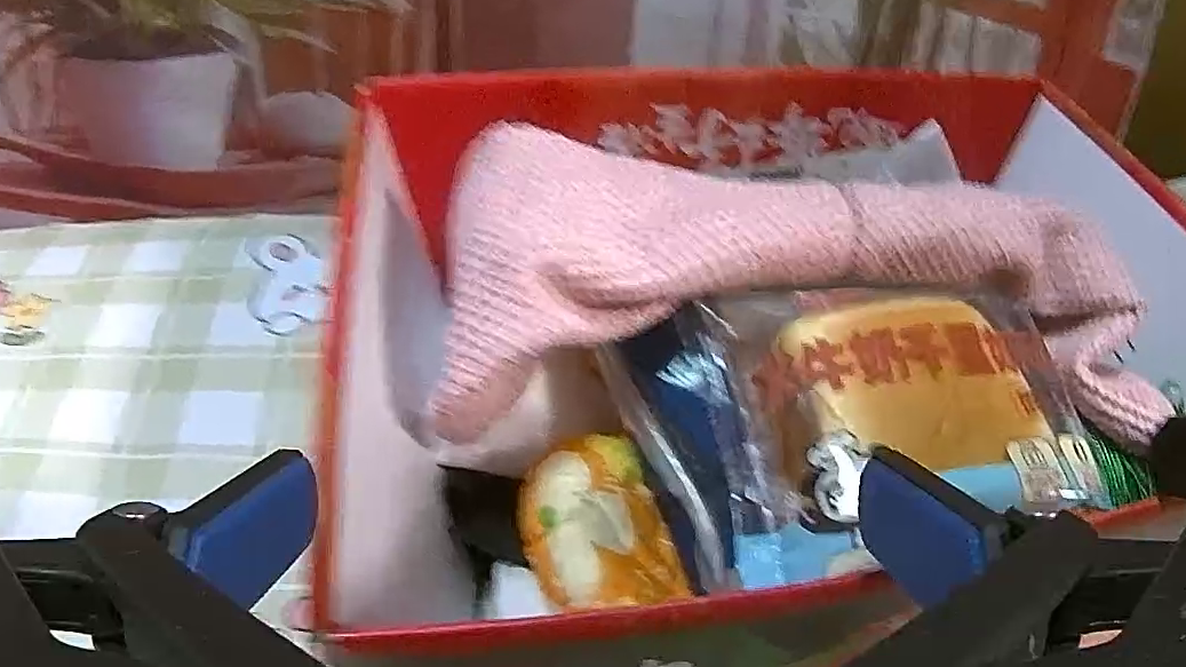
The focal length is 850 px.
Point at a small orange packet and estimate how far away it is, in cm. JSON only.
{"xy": [601, 526], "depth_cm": 20.2}
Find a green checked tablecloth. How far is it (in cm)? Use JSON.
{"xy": [64, 352], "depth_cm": 35.1}
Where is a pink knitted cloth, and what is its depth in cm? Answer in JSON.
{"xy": [715, 251], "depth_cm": 23.0}
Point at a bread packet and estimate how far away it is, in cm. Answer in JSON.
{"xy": [897, 387], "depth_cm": 20.7}
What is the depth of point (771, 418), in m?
0.209
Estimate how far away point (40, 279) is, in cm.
40.3
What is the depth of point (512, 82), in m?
0.318
